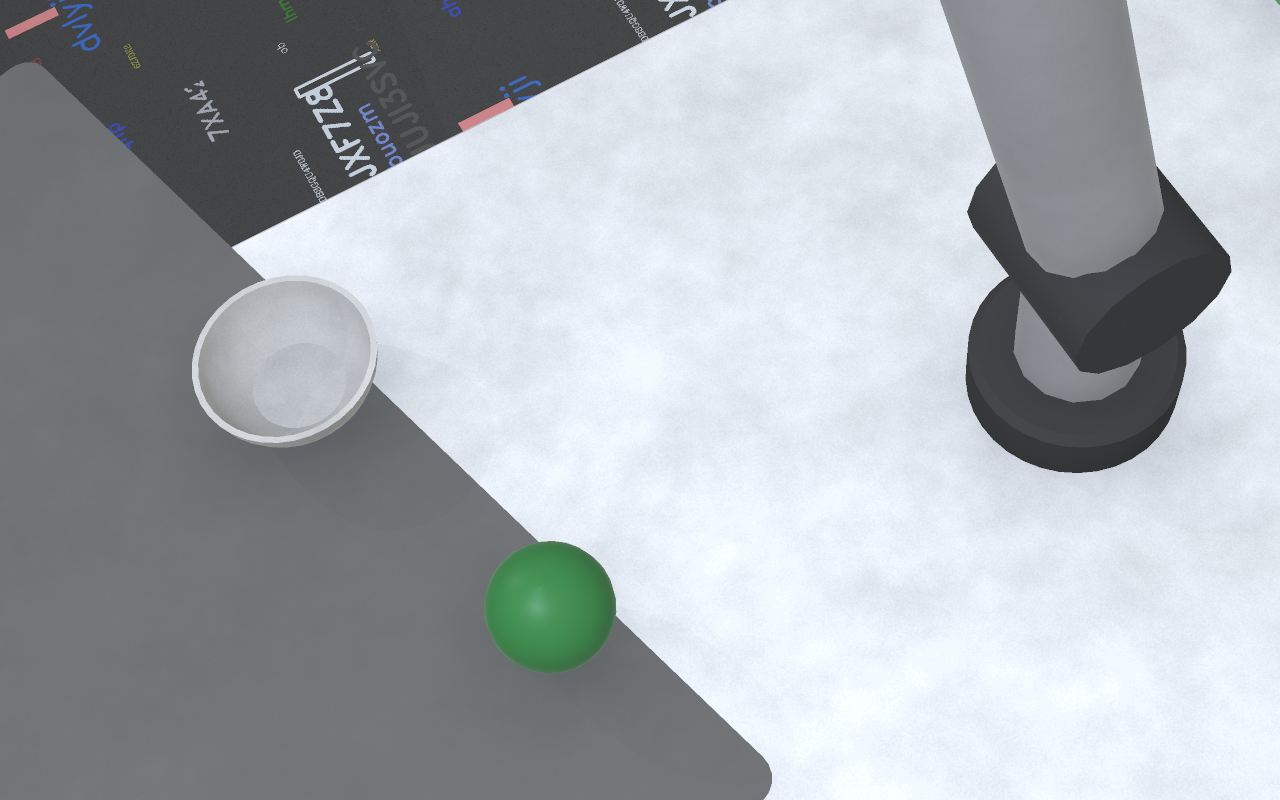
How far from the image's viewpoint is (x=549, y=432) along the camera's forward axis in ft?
3.120

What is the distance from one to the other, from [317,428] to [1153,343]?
1.209 feet

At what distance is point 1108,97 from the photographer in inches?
26.22

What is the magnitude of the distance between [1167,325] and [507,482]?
305mm

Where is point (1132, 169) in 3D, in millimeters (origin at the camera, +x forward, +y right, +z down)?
(722, 174, -81)

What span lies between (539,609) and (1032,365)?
0.237 m

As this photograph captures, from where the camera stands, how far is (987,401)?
901 mm

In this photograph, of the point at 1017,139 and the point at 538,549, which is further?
the point at 538,549

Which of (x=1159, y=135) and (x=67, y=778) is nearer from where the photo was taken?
(x=67, y=778)

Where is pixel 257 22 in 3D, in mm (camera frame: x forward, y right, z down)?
(2258, -421, -416)

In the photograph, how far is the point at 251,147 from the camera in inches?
86.01

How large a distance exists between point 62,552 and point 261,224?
4.018ft

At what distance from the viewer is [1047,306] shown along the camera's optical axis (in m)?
0.807

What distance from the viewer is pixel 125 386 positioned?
985mm

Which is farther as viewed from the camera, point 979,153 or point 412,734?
point 979,153

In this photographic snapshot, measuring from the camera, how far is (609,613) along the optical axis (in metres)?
0.870

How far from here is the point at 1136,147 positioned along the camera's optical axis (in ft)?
2.337
